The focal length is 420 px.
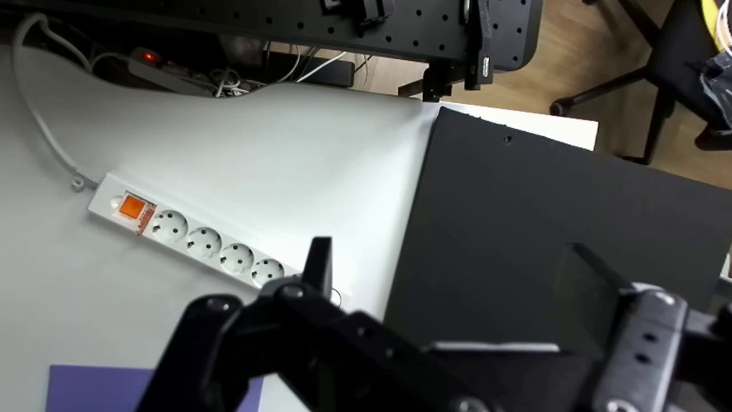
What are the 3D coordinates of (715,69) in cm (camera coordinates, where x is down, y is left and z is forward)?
(-33.5, -84.0, 101.7)

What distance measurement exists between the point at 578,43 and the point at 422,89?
4.053 ft

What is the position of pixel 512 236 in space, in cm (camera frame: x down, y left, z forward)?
(4.4, -22.0, 64.2)

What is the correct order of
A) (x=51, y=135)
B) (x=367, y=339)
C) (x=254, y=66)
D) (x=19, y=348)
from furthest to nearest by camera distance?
1. (x=254, y=66)
2. (x=19, y=348)
3. (x=51, y=135)
4. (x=367, y=339)

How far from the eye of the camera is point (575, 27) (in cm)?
148.4

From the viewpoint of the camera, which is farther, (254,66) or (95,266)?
(254,66)

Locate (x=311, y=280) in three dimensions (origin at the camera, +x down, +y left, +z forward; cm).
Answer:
(2.2, 1.7, 12.6)

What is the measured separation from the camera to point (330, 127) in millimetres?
544

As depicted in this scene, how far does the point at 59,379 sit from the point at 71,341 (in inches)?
2.05

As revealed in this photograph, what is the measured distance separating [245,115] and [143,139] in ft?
0.391

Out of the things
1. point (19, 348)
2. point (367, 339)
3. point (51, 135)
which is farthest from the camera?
point (19, 348)

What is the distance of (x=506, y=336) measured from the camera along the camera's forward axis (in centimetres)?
67.6

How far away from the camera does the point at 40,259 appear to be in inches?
19.29

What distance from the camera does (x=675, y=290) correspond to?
0.750 m

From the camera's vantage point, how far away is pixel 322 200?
560mm

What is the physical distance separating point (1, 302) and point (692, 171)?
2.136m

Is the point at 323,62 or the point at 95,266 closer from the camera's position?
the point at 95,266

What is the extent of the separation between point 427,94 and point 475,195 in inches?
6.52

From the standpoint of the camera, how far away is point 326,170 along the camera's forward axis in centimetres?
55.3

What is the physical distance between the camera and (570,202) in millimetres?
658

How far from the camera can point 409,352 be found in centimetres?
8.6

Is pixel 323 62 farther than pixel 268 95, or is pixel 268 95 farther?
pixel 323 62

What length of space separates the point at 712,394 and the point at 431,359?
8.8 centimetres
